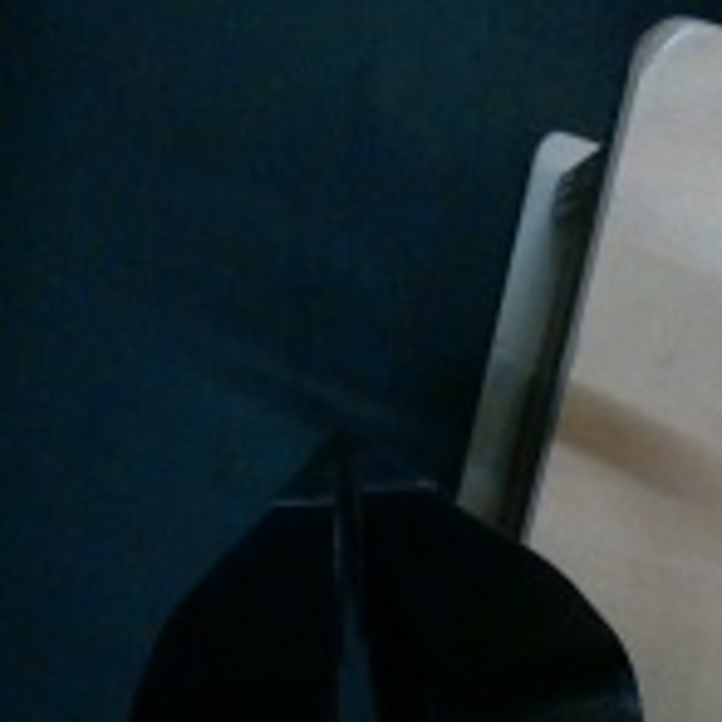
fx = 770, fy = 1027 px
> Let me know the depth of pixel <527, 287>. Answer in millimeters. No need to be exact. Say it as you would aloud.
one hundred twenty millimetres
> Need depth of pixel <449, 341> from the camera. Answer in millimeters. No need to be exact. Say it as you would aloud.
two hundred twenty-nine millimetres
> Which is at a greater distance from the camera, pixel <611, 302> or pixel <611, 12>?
pixel <611, 12>
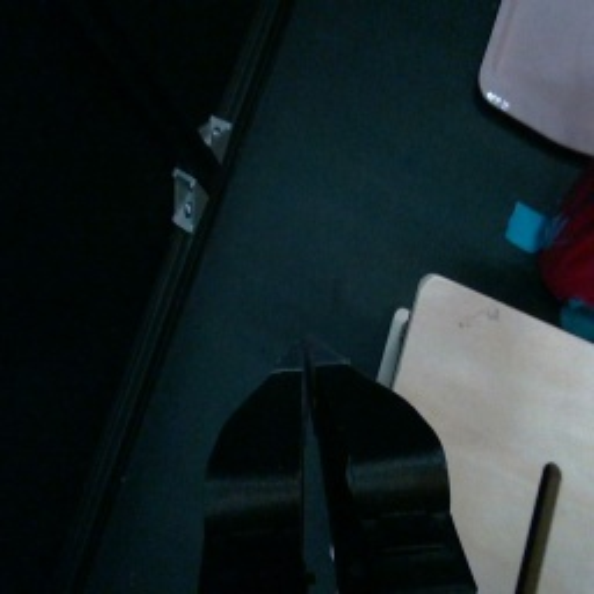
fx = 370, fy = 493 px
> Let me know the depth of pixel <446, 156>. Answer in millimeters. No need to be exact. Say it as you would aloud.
two hundred eighty-three millimetres
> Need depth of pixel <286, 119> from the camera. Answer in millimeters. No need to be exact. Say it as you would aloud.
three hundred four millimetres
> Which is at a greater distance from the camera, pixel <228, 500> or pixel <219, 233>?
pixel <219, 233>
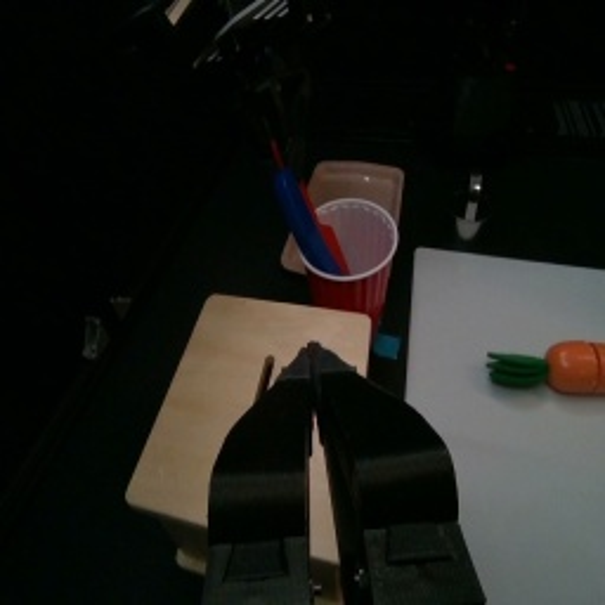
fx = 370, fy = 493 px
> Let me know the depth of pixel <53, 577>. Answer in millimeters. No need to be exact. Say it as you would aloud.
three hundred twenty-one millimetres
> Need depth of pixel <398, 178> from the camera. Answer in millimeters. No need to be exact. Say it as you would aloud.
five hundred eighty-three millimetres
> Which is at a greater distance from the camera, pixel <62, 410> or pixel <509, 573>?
pixel <62, 410>
